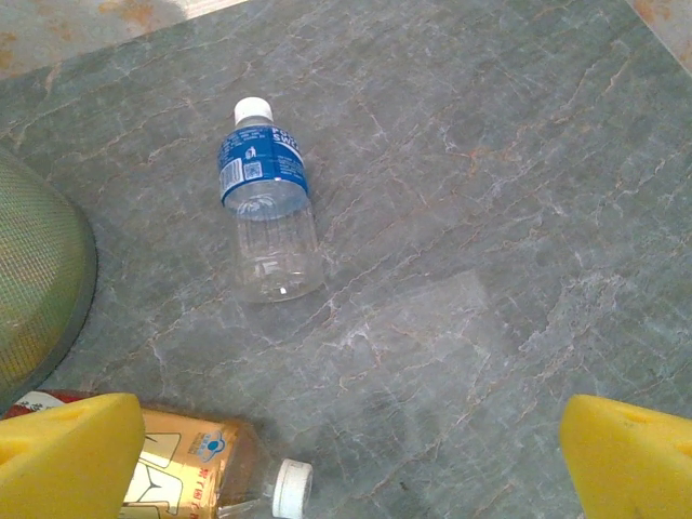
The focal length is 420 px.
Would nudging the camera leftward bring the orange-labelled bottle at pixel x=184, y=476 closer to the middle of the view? Yes.
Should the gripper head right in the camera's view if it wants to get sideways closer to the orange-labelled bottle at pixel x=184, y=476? No.
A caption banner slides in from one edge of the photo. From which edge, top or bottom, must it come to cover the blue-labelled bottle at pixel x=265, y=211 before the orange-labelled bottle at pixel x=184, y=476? Top.
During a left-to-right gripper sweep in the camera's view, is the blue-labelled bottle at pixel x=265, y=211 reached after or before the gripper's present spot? Before.
